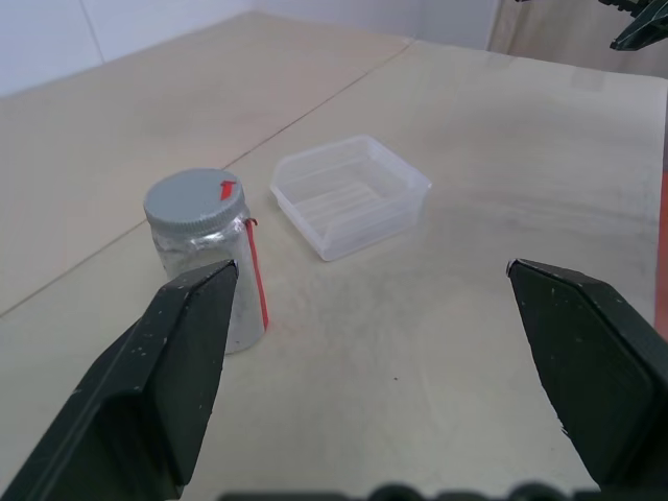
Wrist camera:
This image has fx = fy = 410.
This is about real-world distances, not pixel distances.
What's the straight distance from the spot at pixel (324, 414) over to the spot at pixel (390, 439)? About 3.8 cm.
checking depth order, the spot at pixel (594, 193) or the spot at pixel (635, 329) nearer the camera? The spot at pixel (635, 329) is the nearer one.
For this image, determine the depth of the spot at pixel (658, 185). Roughly 39.0 cm from the viewpoint.
Are the camera and the spot at pixel (324, 414) less than 10 cm apart? (yes/no) No
How far away does the spot at pixel (391, 214) sit from the point where this was shot? 32.9 cm, roughly.
Depth estimate for the spot at pixel (615, 364), please. About 6.4 cm.
How far is the spot at pixel (615, 364) from the spot at pixel (594, 193)? I'd say 38.0 cm.
Give the 3D distance separating the spot at pixel (391, 214) and the spot at pixel (658, 185). Close to 27.4 cm.
